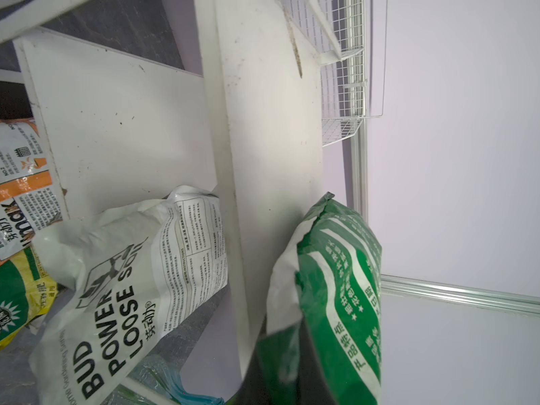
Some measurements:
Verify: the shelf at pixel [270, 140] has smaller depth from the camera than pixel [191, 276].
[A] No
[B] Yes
B
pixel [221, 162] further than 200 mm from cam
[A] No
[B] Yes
A
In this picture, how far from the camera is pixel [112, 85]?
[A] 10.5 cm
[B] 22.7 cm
B
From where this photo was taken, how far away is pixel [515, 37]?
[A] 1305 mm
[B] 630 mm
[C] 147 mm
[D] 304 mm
D
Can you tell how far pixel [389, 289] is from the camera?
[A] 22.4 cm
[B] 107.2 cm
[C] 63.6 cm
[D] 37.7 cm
C
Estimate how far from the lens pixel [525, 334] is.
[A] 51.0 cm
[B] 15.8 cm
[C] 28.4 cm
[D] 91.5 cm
A
